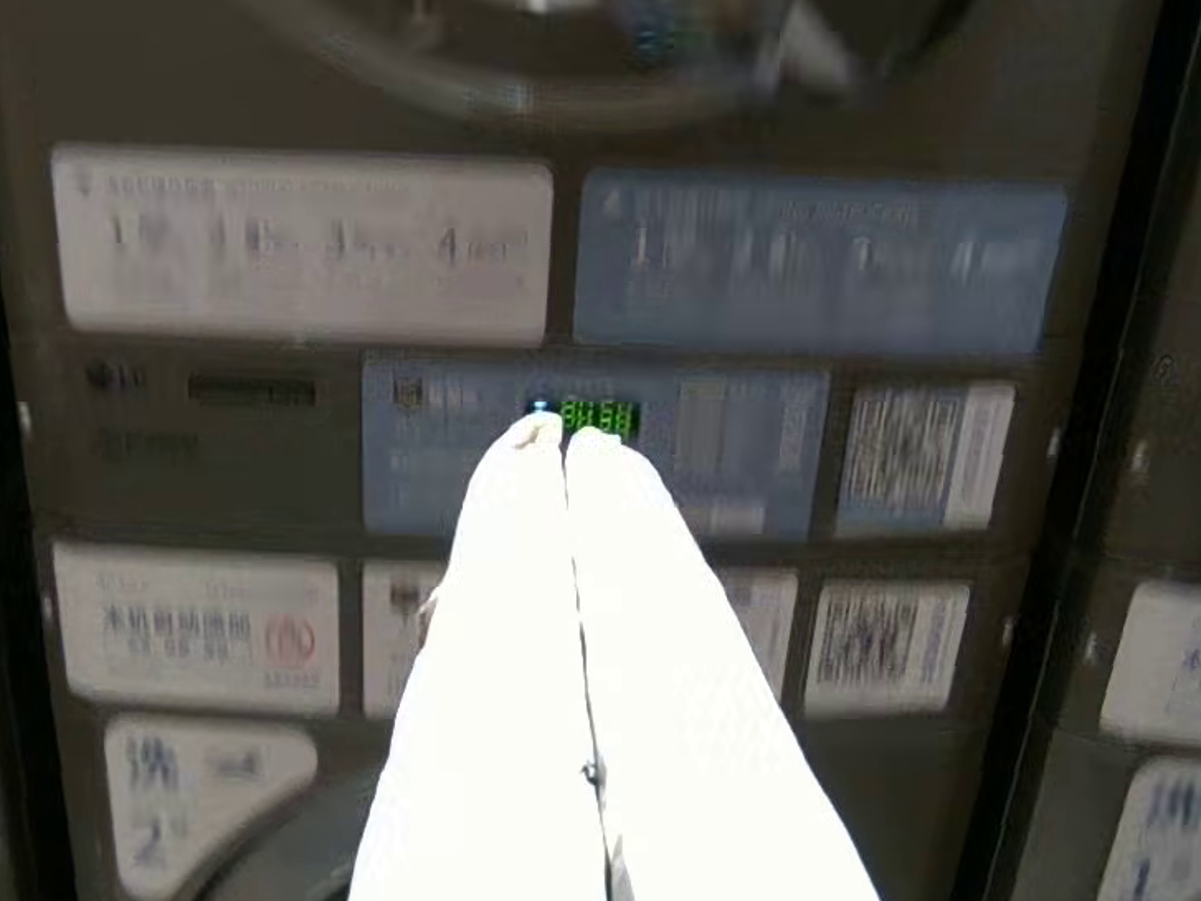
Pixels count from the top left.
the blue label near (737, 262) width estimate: 0.098 metres
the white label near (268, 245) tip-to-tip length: 0.280 metres
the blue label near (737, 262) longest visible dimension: 0.280 metres
